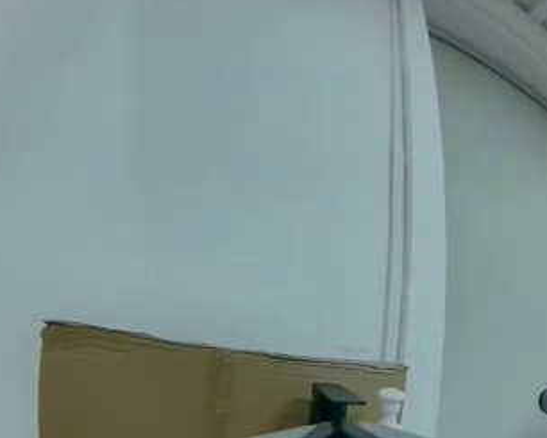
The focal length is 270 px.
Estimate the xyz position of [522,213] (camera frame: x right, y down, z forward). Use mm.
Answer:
(1002, -87, 836)

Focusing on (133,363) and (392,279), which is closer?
(133,363)

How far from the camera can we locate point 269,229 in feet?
1.604

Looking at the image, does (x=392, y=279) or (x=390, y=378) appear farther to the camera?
(x=392, y=279)

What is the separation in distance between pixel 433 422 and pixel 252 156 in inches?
24.26

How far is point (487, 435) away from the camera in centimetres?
48.7

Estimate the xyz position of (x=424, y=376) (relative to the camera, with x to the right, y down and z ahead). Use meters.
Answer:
(0.263, 0.274, 0.370)

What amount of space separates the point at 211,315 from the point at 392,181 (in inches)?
17.68

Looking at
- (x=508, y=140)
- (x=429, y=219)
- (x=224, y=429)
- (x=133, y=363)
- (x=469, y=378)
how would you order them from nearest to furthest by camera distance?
(x=224, y=429) < (x=133, y=363) < (x=429, y=219) < (x=469, y=378) < (x=508, y=140)

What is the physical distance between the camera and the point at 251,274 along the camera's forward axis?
0.453 m

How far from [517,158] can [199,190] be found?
1.328m

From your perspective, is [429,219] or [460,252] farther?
[460,252]

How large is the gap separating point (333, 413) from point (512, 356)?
0.827 metres

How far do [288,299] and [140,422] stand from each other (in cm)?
30.3

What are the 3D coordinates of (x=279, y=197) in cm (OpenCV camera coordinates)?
(1.1, -4.0, 51.7)

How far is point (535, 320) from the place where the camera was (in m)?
0.657

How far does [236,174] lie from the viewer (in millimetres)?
529

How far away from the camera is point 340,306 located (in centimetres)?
44.0

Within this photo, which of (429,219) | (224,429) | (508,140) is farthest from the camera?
(508,140)

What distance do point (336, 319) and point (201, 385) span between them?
0.803 feet

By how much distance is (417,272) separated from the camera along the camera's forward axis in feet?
1.475

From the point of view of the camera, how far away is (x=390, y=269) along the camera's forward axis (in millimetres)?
471

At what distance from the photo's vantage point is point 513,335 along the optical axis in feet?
2.065
